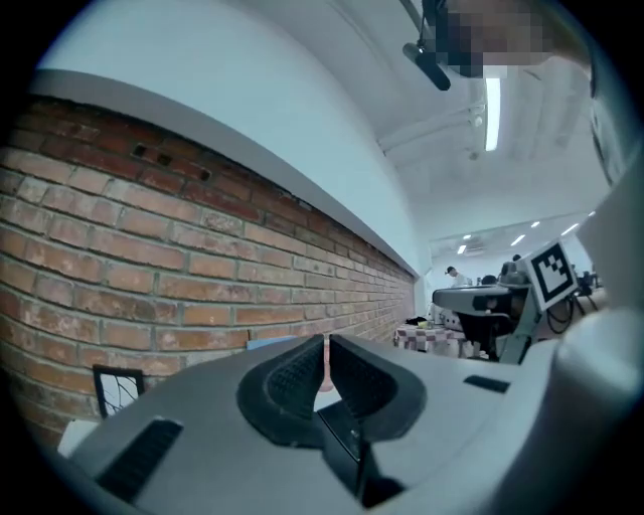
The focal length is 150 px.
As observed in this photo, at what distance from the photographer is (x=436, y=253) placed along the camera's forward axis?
295.2 cm

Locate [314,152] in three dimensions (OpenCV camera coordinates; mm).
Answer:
(-32, -377, 471)

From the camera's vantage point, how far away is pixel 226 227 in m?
0.356

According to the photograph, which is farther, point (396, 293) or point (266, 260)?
point (396, 293)

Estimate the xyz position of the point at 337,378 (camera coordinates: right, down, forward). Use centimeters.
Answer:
(1.0, 8.6, 9.1)

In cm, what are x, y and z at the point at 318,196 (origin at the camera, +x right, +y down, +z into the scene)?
(-1.7, -22.0, 51.2)

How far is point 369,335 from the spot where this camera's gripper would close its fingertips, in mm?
932

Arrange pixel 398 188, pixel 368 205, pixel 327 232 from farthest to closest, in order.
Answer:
pixel 398 188 > pixel 368 205 > pixel 327 232

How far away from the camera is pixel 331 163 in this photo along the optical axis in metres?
0.549

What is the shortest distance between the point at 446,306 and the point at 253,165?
1.752ft

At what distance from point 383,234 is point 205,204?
2.950 ft

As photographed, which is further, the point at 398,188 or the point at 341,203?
the point at 398,188

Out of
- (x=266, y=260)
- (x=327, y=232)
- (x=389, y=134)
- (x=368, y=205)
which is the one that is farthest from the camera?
(x=389, y=134)

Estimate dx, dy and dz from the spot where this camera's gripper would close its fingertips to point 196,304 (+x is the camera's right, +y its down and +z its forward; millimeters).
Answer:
(-293, 50, 164)

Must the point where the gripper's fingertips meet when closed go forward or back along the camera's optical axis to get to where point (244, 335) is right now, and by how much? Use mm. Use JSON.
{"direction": "forward", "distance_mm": 234}

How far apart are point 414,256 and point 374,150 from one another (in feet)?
4.768

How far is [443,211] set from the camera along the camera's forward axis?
2370mm

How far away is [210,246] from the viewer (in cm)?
31.9

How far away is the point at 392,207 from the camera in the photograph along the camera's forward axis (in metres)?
1.291

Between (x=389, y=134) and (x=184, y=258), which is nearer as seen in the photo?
(x=184, y=258)

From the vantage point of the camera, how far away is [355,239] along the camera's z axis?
0.901 meters

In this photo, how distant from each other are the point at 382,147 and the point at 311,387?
7.049 ft

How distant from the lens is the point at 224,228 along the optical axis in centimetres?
35.1

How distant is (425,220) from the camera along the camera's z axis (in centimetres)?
257.1

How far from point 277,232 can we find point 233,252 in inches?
6.26

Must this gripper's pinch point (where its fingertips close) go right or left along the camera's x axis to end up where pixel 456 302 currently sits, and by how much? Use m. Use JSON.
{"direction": "right", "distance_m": 0.177}

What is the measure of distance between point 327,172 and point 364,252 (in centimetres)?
59.5
